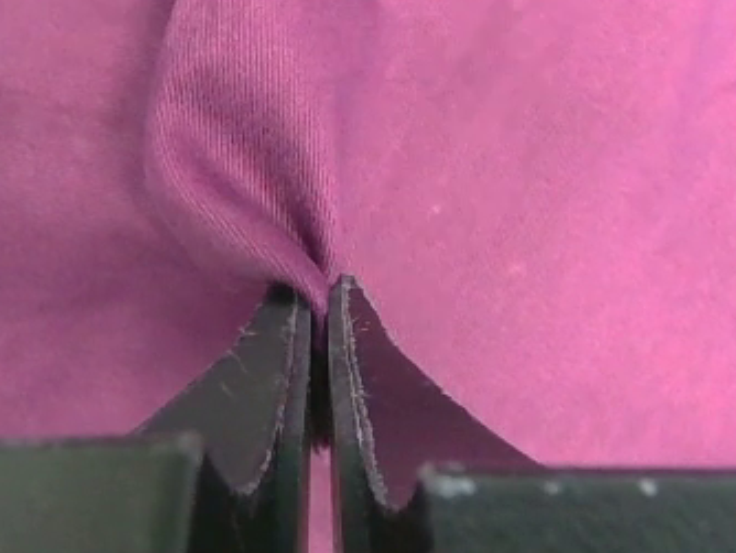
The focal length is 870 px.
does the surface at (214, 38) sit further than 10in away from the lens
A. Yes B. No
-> B. No
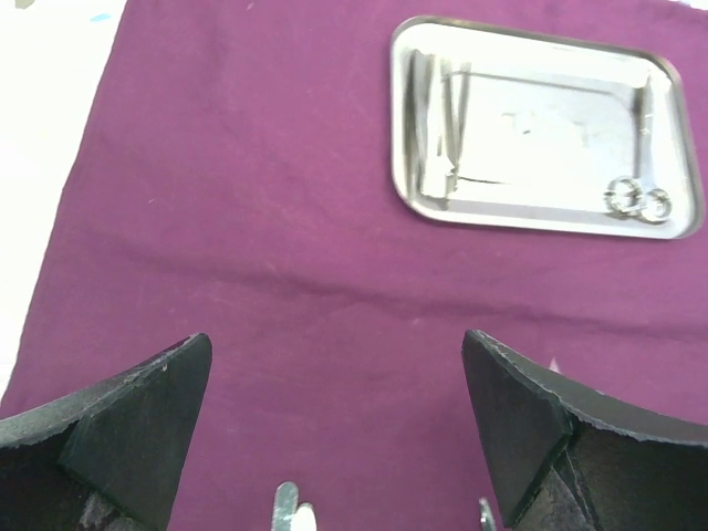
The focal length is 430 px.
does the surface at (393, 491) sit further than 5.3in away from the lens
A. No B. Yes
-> B. Yes
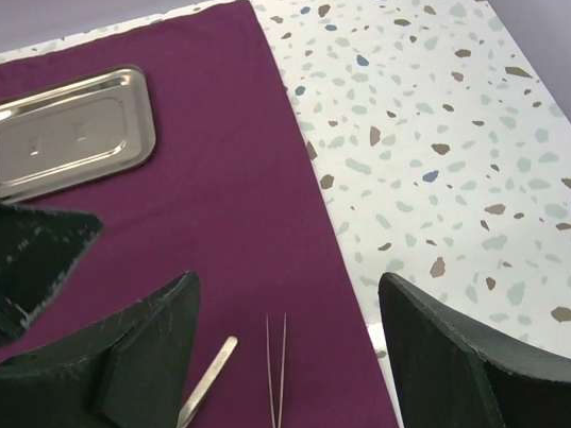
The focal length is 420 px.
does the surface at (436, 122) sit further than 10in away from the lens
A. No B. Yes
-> B. Yes
